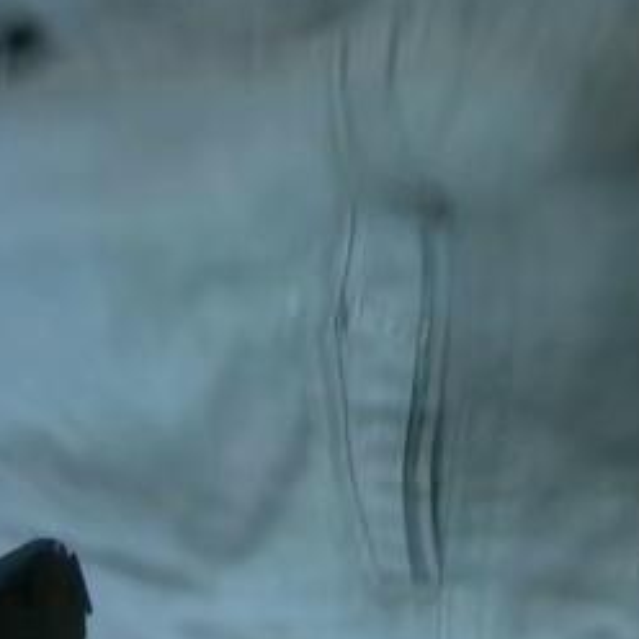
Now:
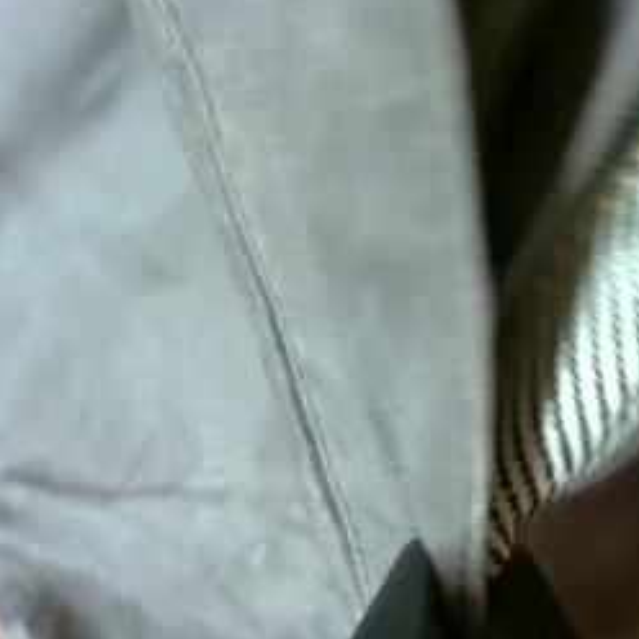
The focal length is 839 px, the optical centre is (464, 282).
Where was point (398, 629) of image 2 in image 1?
on the gripper
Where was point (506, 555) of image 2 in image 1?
on the gripper
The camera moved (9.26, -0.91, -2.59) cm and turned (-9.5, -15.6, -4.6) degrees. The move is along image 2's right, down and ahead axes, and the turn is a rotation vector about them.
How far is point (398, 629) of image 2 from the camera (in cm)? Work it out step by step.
In image 1: it moves with the camera, so can't triangulate
Depth by eye ≈ 7.0 cm
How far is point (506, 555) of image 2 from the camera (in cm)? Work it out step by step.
In image 1: it moves with the camera, so can't triangulate
Depth by eye ≈ 8.6 cm
